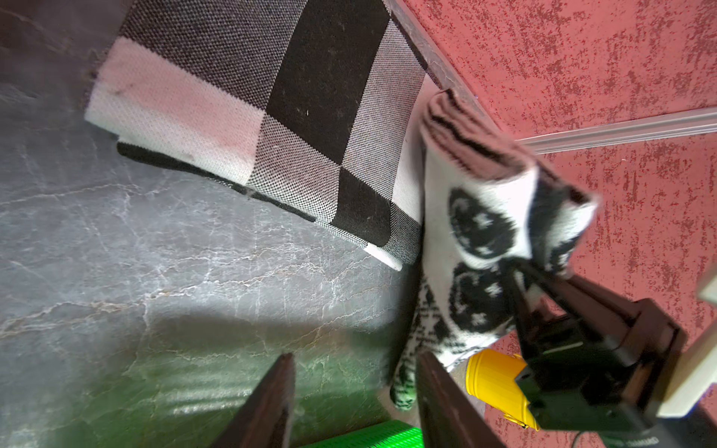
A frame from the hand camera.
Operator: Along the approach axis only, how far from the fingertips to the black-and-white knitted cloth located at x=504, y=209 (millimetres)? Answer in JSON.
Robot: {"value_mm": 117}
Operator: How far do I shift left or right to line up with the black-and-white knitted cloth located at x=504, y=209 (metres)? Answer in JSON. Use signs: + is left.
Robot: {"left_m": -0.116}
